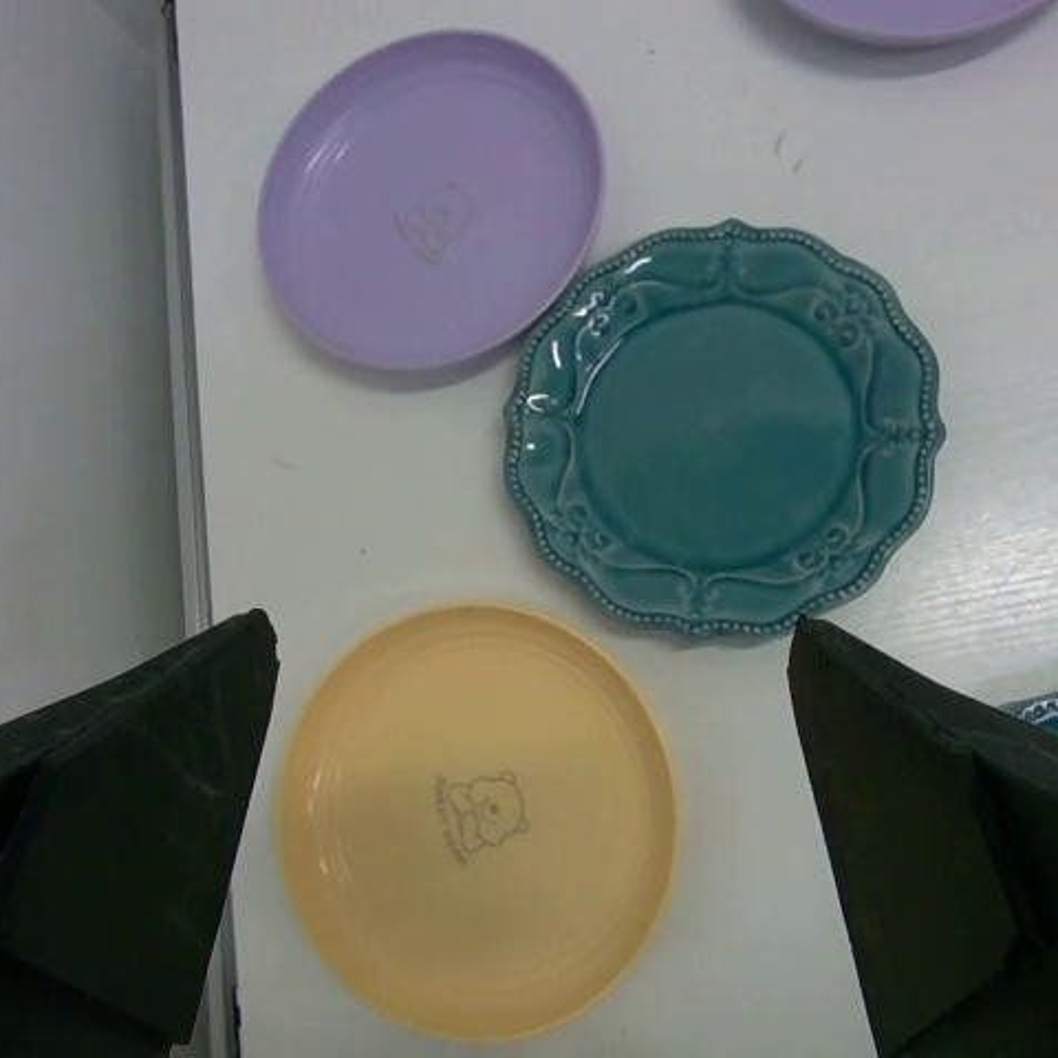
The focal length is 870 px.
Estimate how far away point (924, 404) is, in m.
0.39
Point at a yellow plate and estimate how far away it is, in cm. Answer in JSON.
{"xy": [477, 816], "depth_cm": 42.0}
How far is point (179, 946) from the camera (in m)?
0.11
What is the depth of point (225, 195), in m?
0.52
